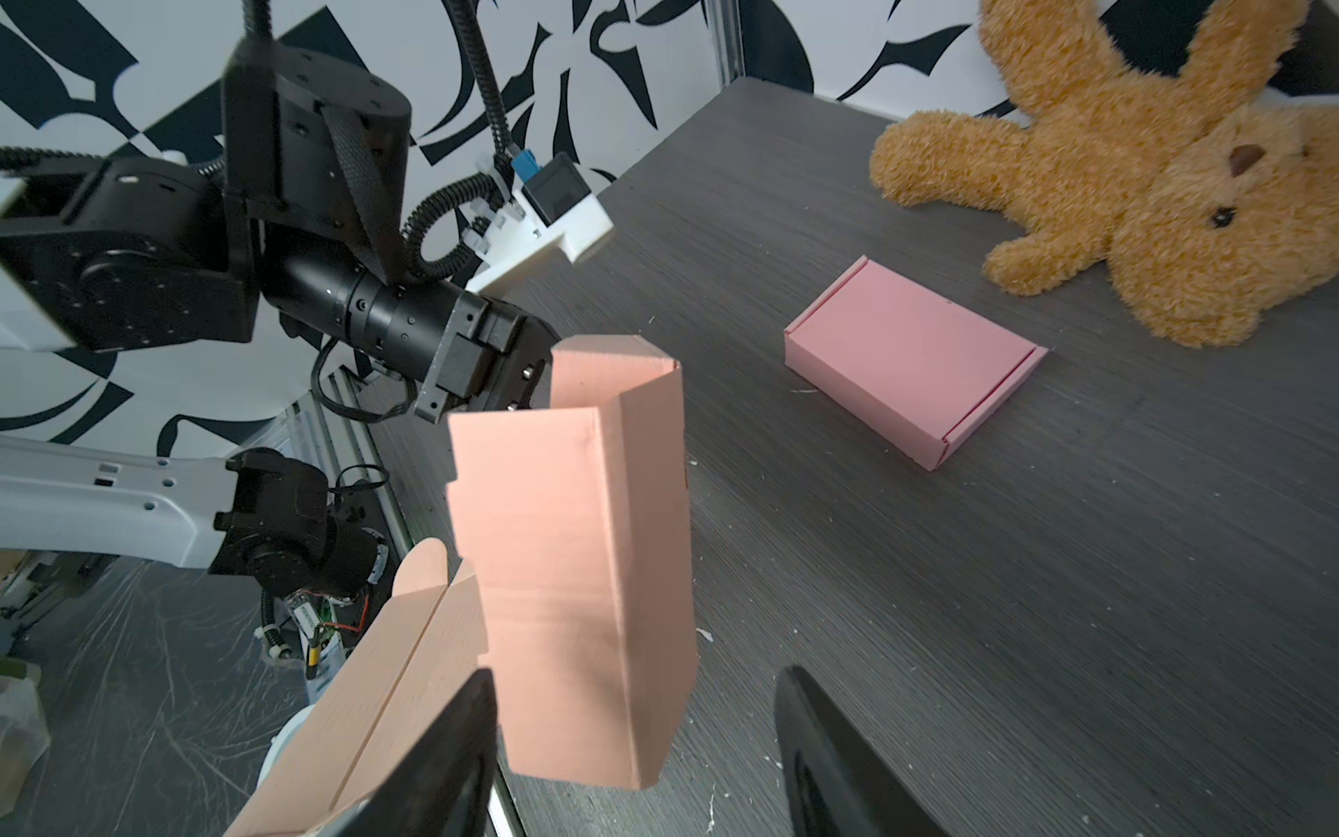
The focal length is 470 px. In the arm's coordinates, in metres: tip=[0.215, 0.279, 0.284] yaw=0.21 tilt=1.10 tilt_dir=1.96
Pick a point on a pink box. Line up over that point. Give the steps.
Pink box: at (913, 361)
Spot straight below the gripper: (677, 706)
Gap right in the picture ≈ 0.149 m
Gap up in the picture ≈ 0.226 m
Picture right, in the arm's axes = (cos(yaw), sin(yaw)) = (cos(0.21), sin(0.21)) = (0.978, 0.208)
Picture up, in the arm's axes = (-sin(yaw), cos(yaw)) = (-0.208, 0.978)
Move = gap right × picture right + gap up × picture up = 0.149 × (0.978, 0.208) + 0.226 × (-0.208, 0.978) = (0.099, 0.252) m
Target = tip + move = (0.215, 0.279) + (0.099, 0.252) = (0.314, 0.531) m
Distance to move = √(0.099² + 0.252²) = 0.271 m
Already lined up (within 0.02 m)? 0.271 ≥ 0.02, so no
